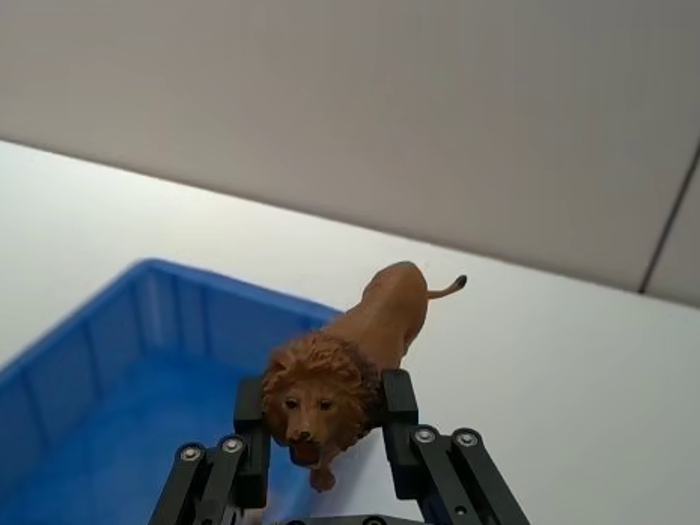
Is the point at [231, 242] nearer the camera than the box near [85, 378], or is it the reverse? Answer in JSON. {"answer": "box near [85, 378]"}
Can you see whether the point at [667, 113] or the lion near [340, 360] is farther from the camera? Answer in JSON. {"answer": "point at [667, 113]"}
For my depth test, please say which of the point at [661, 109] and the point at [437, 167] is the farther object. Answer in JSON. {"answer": "point at [437, 167]"}
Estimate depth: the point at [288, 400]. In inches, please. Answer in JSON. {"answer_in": 6.0}
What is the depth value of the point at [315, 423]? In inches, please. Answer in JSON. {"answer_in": 5.8}
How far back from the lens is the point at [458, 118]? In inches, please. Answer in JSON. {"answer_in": 20.6}
